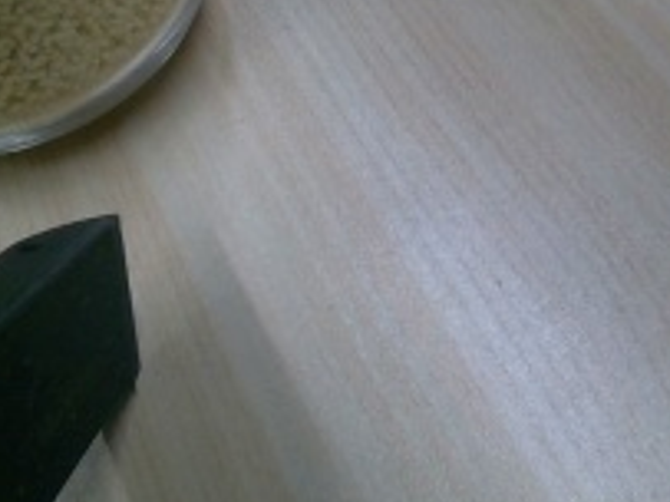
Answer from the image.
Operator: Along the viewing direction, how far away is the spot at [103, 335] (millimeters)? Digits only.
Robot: 97
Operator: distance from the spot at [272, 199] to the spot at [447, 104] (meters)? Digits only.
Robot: 0.043
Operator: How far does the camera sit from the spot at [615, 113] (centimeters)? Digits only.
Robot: 14.8
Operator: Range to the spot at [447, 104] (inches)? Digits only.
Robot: 6.1
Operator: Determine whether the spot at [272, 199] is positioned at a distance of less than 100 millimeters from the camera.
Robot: No.
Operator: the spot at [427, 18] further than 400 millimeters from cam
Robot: No.
